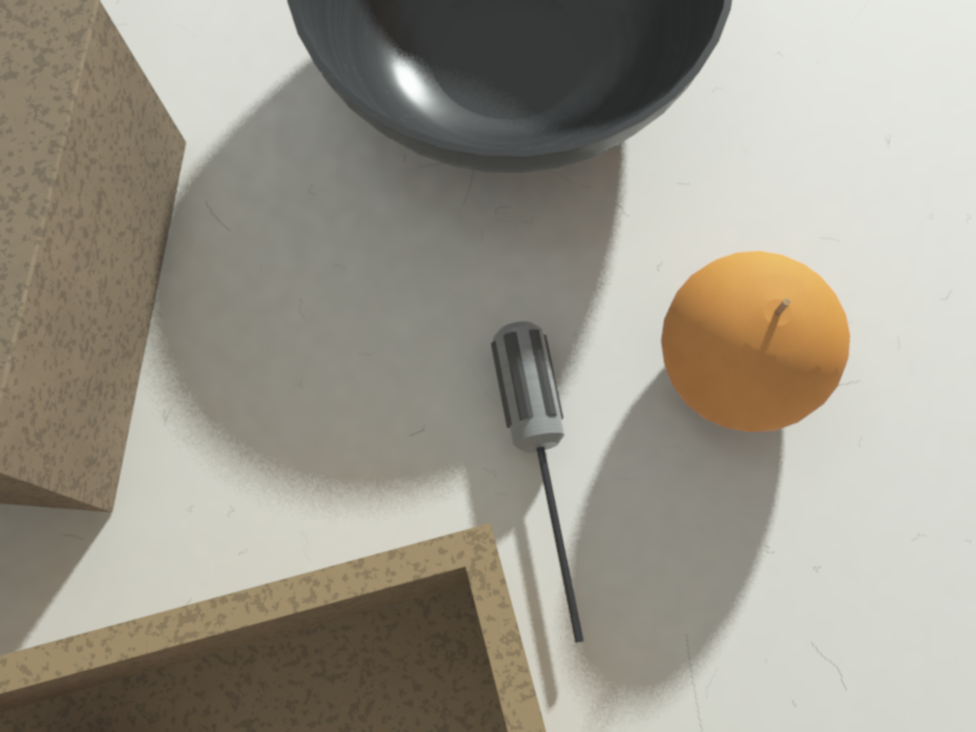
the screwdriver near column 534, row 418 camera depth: 34.4 cm
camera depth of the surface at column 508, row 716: 26.2 cm
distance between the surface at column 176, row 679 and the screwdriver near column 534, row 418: 16.3 cm
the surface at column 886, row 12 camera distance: 42.2 cm
